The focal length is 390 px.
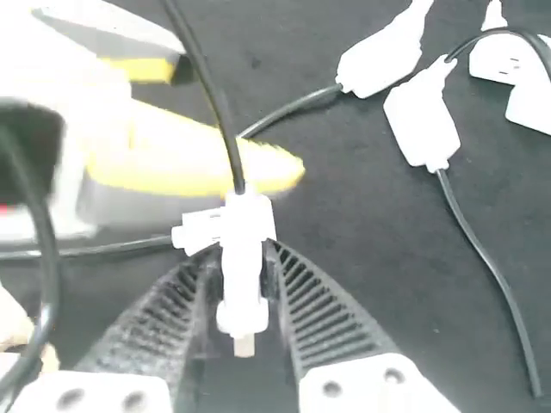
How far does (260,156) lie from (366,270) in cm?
12.5

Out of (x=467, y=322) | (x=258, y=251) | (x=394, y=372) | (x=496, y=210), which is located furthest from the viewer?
(x=496, y=210)

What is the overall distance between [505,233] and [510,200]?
0.022 meters

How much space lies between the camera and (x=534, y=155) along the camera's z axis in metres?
0.247

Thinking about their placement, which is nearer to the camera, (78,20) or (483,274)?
(78,20)

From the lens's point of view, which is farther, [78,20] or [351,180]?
[351,180]

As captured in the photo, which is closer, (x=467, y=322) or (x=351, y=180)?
(x=467, y=322)

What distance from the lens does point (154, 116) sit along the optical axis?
3.98 inches

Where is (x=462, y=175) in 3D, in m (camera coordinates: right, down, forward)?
(0.118, -0.015, 0.241)

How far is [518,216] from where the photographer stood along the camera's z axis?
0.232 m

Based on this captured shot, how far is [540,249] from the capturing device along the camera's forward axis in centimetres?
22.4

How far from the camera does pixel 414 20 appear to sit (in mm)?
248

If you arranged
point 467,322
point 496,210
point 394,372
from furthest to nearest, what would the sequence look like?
1. point 496,210
2. point 467,322
3. point 394,372

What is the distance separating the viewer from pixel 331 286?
10.4 centimetres

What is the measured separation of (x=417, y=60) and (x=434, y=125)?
66 mm

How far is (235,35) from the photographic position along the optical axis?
0.279 meters

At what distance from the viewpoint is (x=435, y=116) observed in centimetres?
23.3

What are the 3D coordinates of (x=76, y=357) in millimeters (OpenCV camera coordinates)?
(-99, 80, 200)

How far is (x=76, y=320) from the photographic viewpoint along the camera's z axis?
0.678 feet

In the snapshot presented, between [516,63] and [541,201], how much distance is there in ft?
0.293

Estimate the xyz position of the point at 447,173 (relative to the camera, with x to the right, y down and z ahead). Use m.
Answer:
(0.109, -0.017, 0.242)

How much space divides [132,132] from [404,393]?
82 mm

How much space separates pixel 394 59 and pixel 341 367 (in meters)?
0.215
